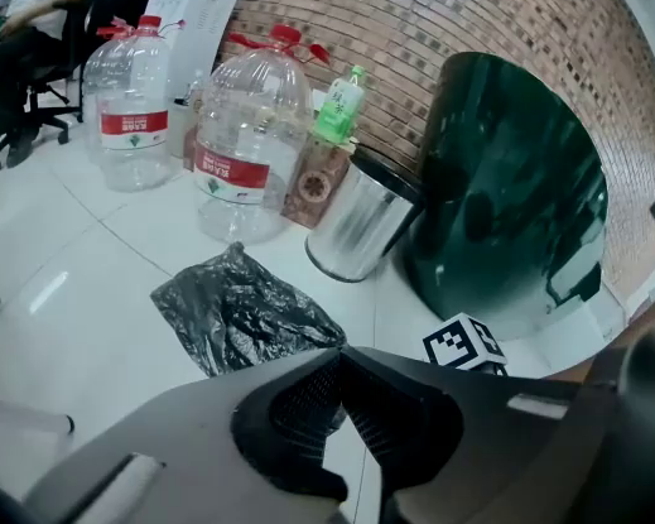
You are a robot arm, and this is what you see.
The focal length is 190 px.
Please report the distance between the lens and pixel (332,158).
roughly 0.487 m
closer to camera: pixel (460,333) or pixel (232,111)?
pixel (460,333)
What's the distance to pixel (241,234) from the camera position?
roughly 0.468 m
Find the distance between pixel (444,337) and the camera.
roughly 0.201 m
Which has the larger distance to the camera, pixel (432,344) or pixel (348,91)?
pixel (348,91)
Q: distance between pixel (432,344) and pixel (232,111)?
roughly 0.493 m
